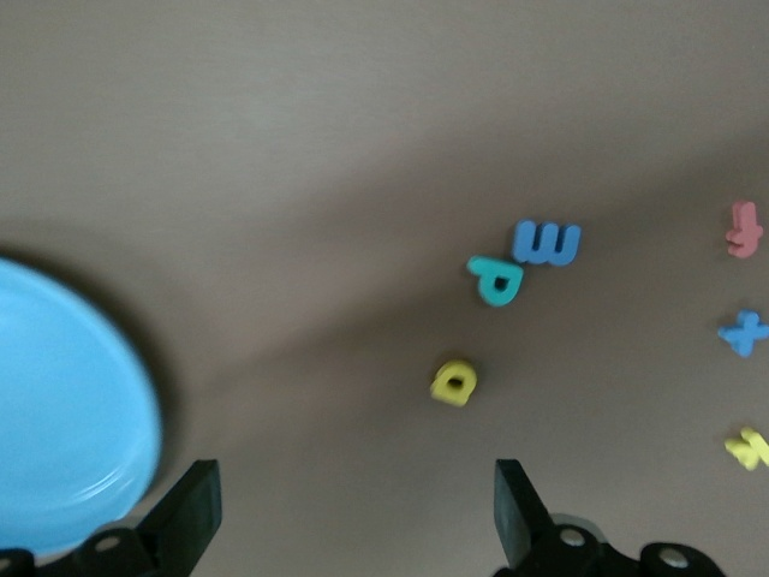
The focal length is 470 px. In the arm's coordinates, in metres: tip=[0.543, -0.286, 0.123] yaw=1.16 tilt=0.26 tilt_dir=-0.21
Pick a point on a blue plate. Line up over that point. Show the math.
Blue plate: pixel (78, 405)
Going straight down, the gripper lands at: (359, 327)
Error right in the image ≈ -0.170 m
Error up in the image ≈ -0.039 m
Image right, in the arm's axes = (cos(yaw), sin(yaw)) = (cos(1.16), sin(1.16)) = (0.399, 0.917)
Image up, in the arm's axes = (-sin(yaw), cos(yaw)) = (-0.917, 0.399)
Move = error right · image right + error up · image up = -0.170 · (0.399, 0.917) + (-0.039) · (-0.917, 0.399) = (-0.032, -0.171) m
New position = tip + move = (0.543, -0.286) + (-0.032, -0.171) = (0.511, -0.457) m
Length of the move = √((-0.032)² + (-0.171)²) = 0.174 m
Lined up before moving (within 0.02 m)? 0.174 ≥ 0.02, so no
